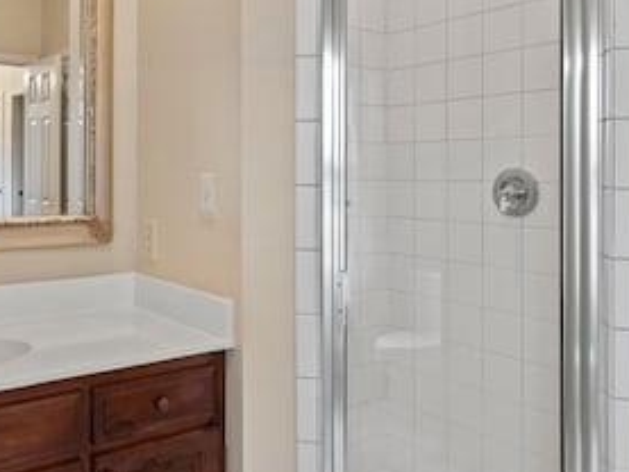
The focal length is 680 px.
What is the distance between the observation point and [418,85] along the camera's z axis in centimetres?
213

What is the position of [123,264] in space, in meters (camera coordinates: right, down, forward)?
(-0.63, 0.09, 2.17)

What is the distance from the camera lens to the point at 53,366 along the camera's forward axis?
4.86 feet

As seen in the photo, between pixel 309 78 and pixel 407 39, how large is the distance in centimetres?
54

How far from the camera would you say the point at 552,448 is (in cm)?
203

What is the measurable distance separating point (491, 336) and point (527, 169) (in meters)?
0.53

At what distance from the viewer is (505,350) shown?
217 cm

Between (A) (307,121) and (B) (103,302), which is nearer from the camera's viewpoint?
(A) (307,121)

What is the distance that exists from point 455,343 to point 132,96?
4.28 ft

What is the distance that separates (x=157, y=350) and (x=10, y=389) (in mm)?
374

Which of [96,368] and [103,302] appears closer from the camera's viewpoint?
[96,368]

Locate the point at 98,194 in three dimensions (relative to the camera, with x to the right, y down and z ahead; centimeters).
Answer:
(-69, -14, 208)

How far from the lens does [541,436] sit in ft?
6.82

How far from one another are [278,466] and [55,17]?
145cm

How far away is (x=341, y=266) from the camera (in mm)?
1801

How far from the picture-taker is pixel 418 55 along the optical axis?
2116 millimetres

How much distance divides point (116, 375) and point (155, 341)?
0.18 metres

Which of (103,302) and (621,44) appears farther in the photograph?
(103,302)

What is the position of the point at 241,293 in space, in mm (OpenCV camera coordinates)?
(-196, 146, 1760)

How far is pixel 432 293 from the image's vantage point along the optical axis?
2.24 m

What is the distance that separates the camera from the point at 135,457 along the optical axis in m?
1.63
